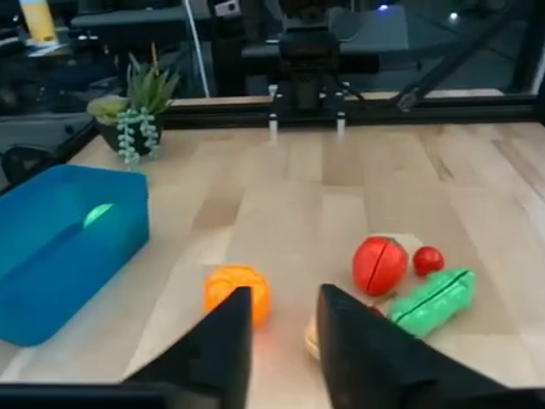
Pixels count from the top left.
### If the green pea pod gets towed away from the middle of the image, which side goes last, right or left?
left

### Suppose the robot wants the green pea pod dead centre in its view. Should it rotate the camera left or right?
right

